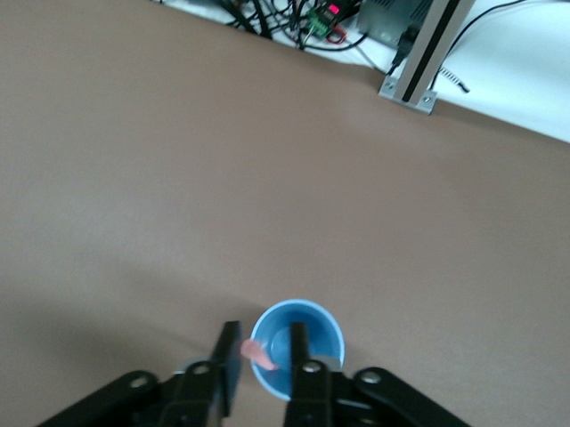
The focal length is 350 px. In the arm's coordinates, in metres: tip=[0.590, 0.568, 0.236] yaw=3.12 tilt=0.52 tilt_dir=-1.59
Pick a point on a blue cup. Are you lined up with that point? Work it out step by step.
Blue cup: pixel (272, 329)
Going straight down, the gripper lands at: (275, 351)
Gap right in the image: about -0.004 m
Gap up in the image: about 0.020 m
Image right, in the arm's axes = (cos(yaw), sin(yaw)) = (cos(3.12), sin(3.12)) = (-1.000, 0.022)
Image up, in the arm's axes = (-sin(yaw), cos(yaw)) = (-0.022, -1.000)
Move = gap right * image right + gap up * image up = -0.004 * (-1.000, 0.022) + 0.020 * (-0.022, -1.000) = (0.004, -0.020) m
Goal = tip + move = (0.590, 0.568) + (0.004, -0.020) = (0.594, 0.548) m
Distance to move = sqrt(0.004^2 + (-0.020)^2) = 0.02040 m
Lined up (within 0.02 m)? 0.02040 >= 0.02, so no
